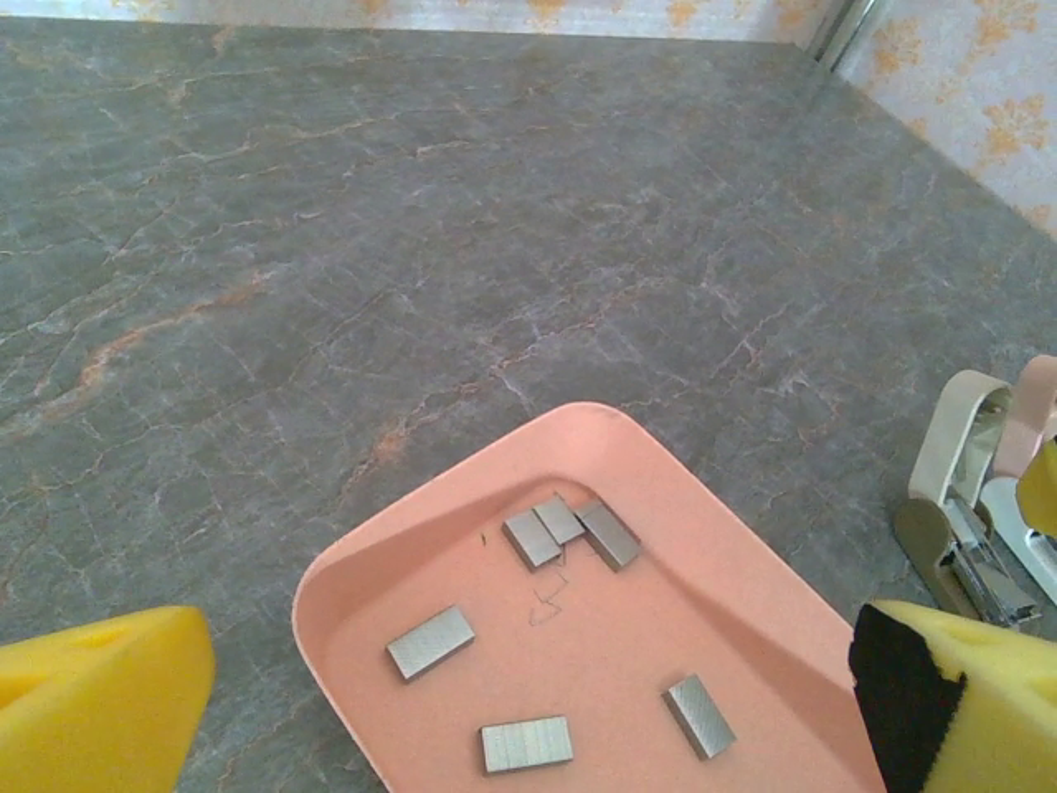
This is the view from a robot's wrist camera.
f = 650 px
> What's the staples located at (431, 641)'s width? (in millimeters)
about 12 mm
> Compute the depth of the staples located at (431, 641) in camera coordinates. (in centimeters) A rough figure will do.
about 20 cm
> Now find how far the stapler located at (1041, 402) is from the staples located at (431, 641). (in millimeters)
about 273 mm
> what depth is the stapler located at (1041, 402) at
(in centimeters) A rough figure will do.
about 28 cm
